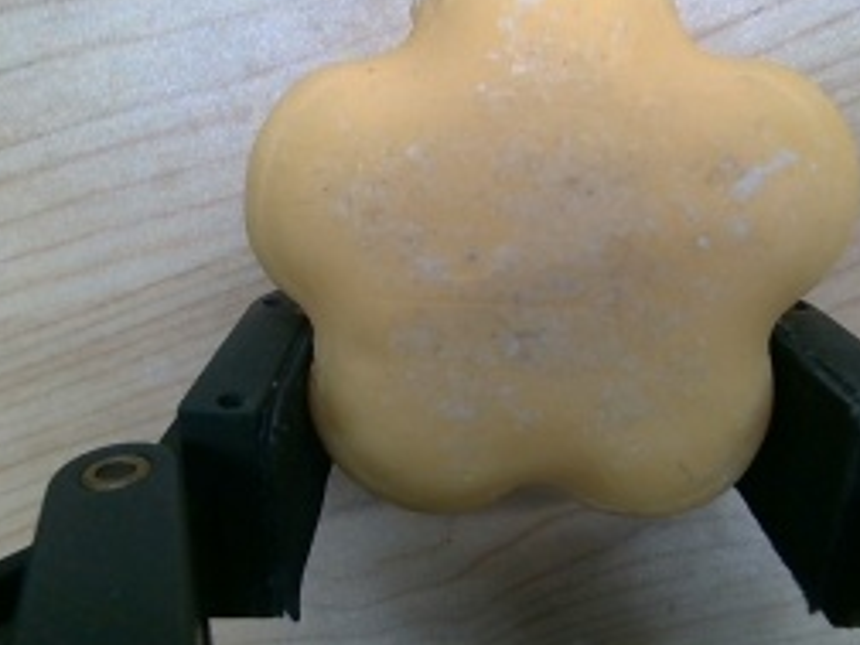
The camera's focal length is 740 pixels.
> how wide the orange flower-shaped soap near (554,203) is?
59 millimeters
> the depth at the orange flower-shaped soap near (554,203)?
71 millimeters
